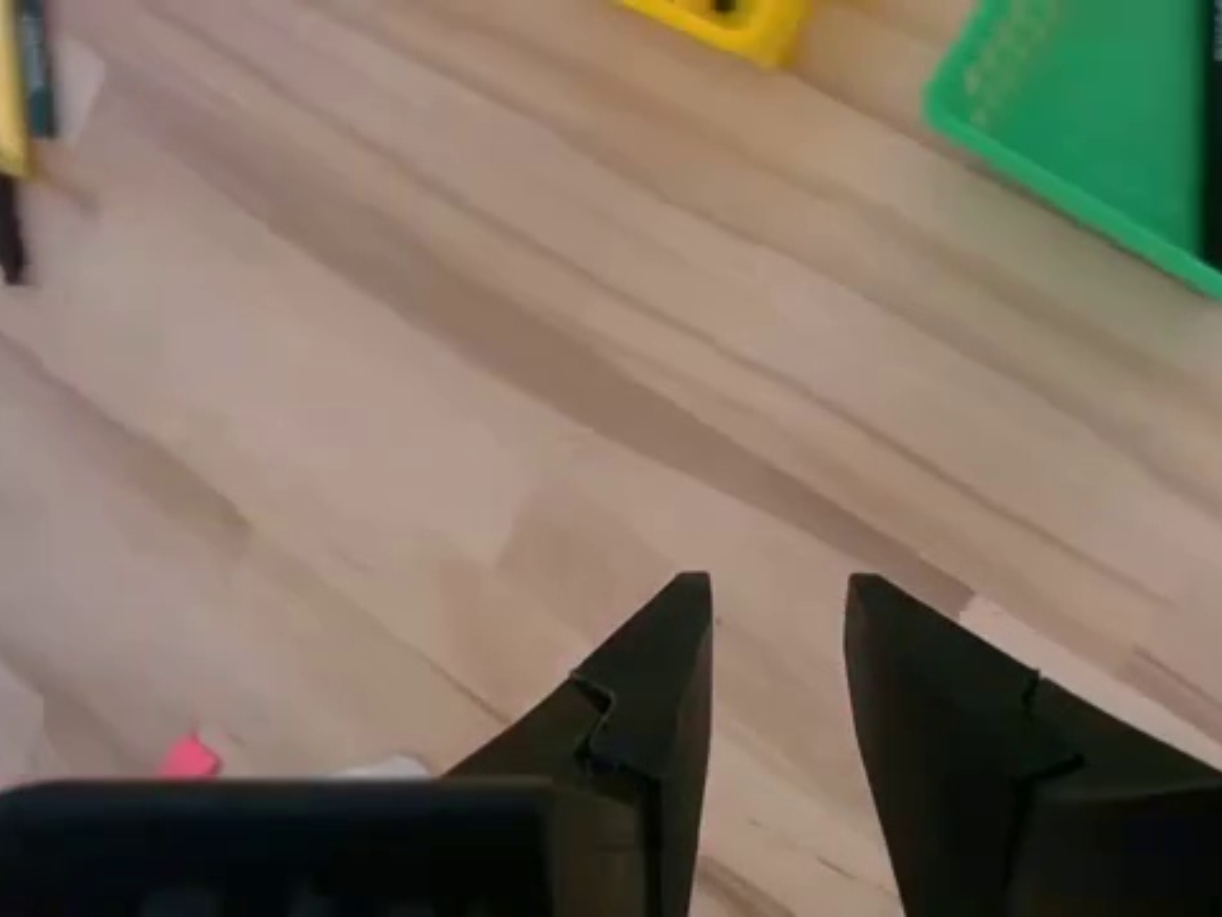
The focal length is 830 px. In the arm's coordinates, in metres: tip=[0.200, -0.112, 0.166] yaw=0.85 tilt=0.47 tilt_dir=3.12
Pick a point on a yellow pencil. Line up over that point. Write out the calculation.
Yellow pencil: pixel (6, 85)
Spot straight below the gripper: (902, 514)
Gap right in the picture ≈ -0.381 m
Gap up in the picture ≈ 0.182 m
Picture right, in the arm's axes = (cos(yaw), sin(yaw)) = (cos(0.85), sin(0.85)) = (0.660, 0.751)
Picture up, in the arm's axes = (-sin(yaw), cos(yaw)) = (-0.751, 0.660)
Move = gap right × picture right + gap up × picture up = -0.381 × (0.660, 0.751) + 0.182 × (-0.751, 0.660) = (-0.388, -0.166) m
Target = tip + move = (0.200, -0.112) + (-0.388, -0.166) = (-0.188, -0.278) m
Distance to move = √((-0.388)² + (-0.166)²) = 0.422 m
Already lined up (within 0.02 m)? 0.422 ≥ 0.02, so no
